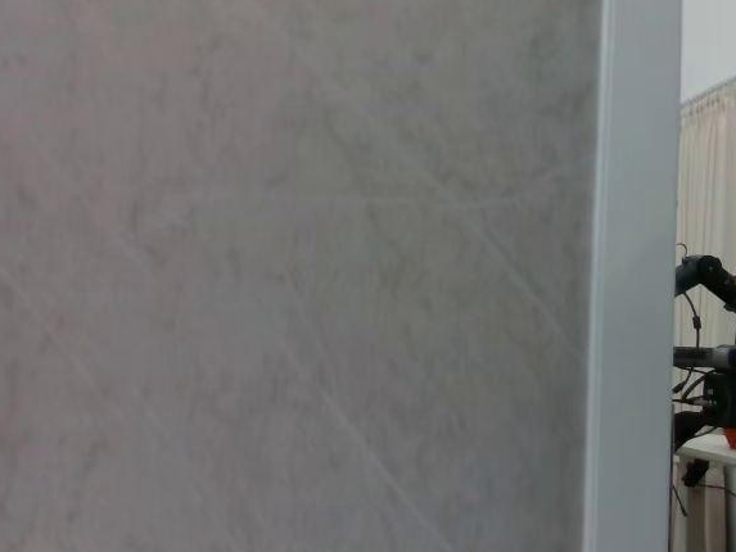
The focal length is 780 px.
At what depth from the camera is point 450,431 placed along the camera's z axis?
20.06 inches

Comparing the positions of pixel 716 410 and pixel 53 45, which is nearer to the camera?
pixel 53 45

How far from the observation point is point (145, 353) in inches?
18.90

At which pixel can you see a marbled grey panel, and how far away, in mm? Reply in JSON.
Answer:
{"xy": [266, 274], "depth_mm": 493}

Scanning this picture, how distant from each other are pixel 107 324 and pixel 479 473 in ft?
0.838

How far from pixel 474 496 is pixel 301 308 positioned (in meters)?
0.167

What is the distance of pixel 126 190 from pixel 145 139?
0.113ft

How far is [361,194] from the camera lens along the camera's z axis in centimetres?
50.6

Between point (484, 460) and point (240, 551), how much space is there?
165mm

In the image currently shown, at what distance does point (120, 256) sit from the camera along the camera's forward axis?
0.480 metres

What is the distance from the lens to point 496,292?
520 millimetres

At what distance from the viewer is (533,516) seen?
0.517 m

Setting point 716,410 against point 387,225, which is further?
point 716,410

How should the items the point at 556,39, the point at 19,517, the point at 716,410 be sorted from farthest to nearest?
the point at 716,410 → the point at 556,39 → the point at 19,517

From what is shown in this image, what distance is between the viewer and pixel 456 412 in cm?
51.1

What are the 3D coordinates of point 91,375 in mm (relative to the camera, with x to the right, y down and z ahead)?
(-168, 61, 475)

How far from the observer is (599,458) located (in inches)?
20.66

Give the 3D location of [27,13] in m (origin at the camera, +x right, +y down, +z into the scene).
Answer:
(-0.209, -0.161, 0.480)
